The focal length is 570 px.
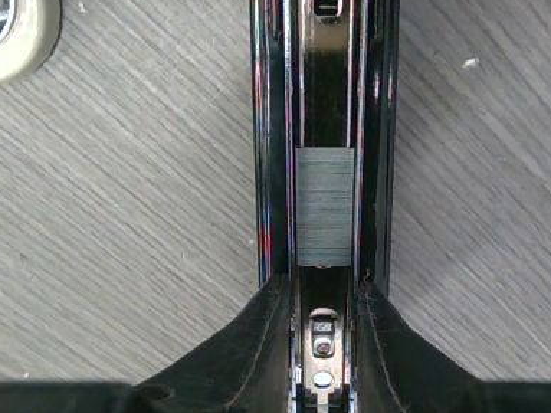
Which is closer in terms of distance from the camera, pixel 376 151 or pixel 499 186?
pixel 376 151

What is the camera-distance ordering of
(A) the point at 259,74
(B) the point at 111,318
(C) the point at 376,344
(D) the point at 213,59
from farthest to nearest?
(B) the point at 111,318, (D) the point at 213,59, (A) the point at 259,74, (C) the point at 376,344

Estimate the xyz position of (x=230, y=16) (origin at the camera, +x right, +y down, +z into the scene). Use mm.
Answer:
(-10, -44, 133)

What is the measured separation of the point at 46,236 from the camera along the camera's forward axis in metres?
0.159

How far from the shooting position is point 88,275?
163 mm

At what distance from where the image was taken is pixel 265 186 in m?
0.125

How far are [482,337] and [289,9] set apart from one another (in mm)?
112

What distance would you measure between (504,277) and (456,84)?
0.191 feet

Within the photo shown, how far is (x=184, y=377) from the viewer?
0.270 ft

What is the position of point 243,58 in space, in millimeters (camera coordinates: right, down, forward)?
(-7, -35, 136)

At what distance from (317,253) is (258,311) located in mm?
21

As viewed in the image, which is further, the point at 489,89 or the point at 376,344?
the point at 489,89

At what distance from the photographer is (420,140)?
14.1 cm

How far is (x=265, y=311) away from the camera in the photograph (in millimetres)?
113

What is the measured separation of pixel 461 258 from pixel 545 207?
0.088ft

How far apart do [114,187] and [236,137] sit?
0.116 feet

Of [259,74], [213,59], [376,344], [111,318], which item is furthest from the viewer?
[111,318]

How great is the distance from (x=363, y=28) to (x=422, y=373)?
6.7 cm

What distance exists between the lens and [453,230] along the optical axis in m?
0.151

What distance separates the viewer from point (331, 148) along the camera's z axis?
0.118m

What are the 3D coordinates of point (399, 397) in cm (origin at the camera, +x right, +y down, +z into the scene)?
(1.6, 2.4, 7.0)

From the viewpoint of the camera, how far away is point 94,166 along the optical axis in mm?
150

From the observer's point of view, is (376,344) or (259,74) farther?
(259,74)
